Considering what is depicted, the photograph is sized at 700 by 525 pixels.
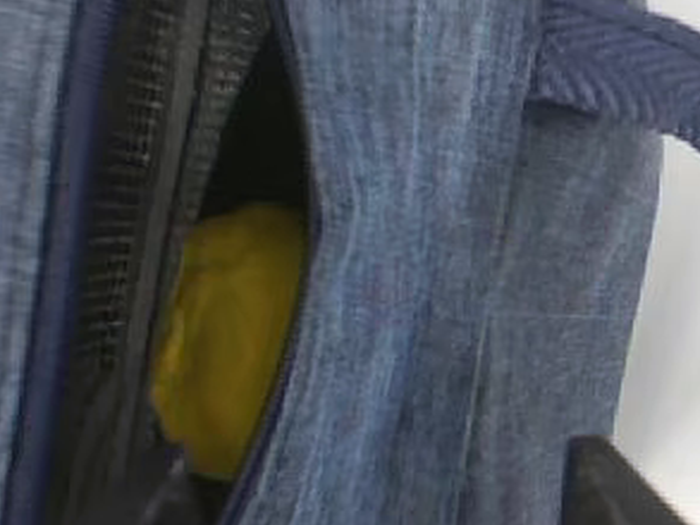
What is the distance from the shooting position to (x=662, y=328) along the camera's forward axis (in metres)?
0.331

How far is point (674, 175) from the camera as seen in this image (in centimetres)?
33.0

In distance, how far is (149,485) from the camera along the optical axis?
0.346 feet

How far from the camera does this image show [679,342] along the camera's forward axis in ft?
1.084
